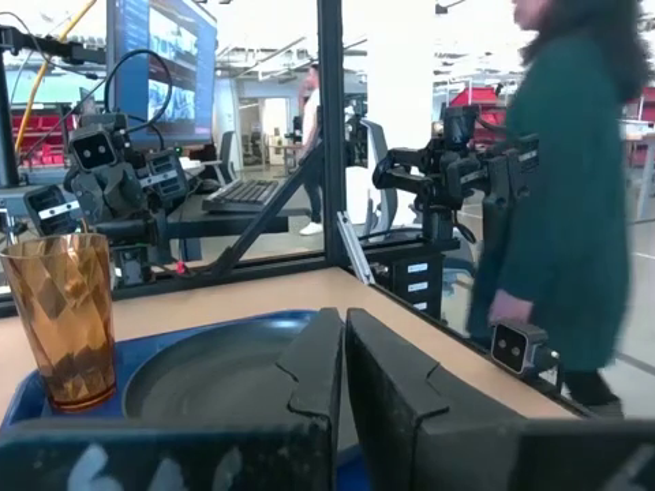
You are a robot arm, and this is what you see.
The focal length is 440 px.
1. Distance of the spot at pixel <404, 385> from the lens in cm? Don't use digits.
seven centimetres
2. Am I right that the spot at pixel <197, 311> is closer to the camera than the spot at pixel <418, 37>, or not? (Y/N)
Y
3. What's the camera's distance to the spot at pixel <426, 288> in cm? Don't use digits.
one hundred ten centimetres
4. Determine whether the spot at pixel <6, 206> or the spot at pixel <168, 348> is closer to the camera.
the spot at pixel <168, 348>
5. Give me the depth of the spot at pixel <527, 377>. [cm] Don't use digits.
forty-seven centimetres
